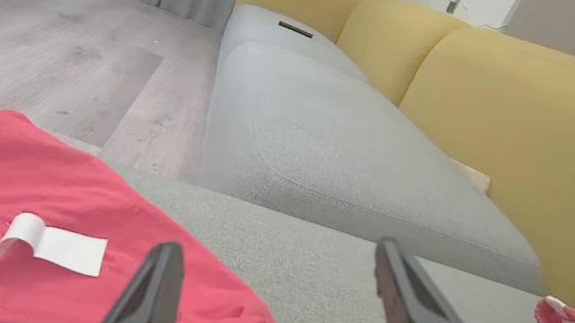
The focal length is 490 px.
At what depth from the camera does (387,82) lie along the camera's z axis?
6.346ft

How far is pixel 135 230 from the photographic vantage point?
0.30 meters

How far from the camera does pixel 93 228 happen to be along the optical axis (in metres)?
0.29

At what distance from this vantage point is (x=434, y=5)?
8.722 ft

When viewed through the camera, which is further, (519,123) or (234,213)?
(519,123)

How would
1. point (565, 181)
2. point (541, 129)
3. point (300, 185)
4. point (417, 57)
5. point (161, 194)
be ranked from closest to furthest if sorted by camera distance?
point (161, 194), point (300, 185), point (565, 181), point (541, 129), point (417, 57)

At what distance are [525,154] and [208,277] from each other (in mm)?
963

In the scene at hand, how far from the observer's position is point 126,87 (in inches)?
71.19

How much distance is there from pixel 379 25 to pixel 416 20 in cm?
36.5

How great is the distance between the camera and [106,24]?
2.53m

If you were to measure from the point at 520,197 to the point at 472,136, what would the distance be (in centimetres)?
30.3

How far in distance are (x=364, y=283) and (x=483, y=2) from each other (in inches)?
81.60

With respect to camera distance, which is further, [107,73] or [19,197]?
[107,73]

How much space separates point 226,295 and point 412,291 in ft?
0.67

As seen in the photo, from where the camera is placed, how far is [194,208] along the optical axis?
0.42 m

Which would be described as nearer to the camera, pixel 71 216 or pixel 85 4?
pixel 71 216

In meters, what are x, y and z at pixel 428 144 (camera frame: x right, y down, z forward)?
(0.348, -0.041, 1.226)

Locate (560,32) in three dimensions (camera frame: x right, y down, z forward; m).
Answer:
(0.889, -0.419, 1.647)

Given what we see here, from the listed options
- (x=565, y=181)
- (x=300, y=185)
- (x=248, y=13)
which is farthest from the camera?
(x=248, y=13)

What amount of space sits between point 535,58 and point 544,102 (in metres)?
0.20

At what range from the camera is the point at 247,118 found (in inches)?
35.84

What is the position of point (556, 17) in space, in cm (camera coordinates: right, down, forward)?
(89.6, -47.8, 168.8)

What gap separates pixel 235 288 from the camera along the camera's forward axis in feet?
0.94
